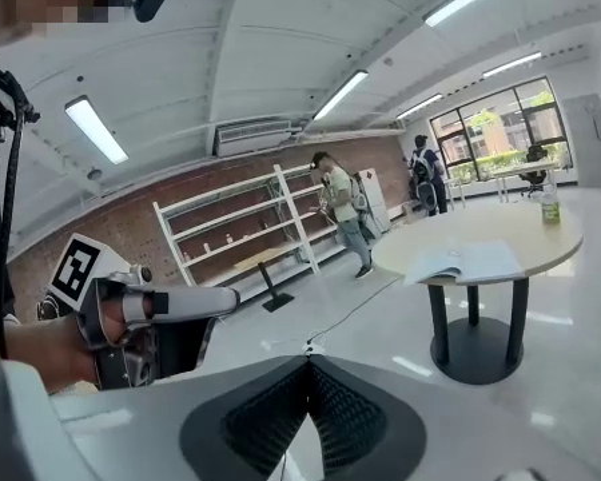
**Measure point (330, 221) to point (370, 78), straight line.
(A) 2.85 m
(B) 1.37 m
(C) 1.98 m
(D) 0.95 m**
(A) 2.85 m

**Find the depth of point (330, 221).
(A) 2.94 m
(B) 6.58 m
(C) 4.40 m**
(C) 4.40 m

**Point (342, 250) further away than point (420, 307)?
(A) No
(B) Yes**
(B) Yes

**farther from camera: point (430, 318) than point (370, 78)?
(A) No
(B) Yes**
(A) No

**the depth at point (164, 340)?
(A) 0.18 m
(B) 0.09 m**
(A) 0.18 m

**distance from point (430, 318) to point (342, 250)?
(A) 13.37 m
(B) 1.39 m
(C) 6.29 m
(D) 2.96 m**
(D) 2.96 m

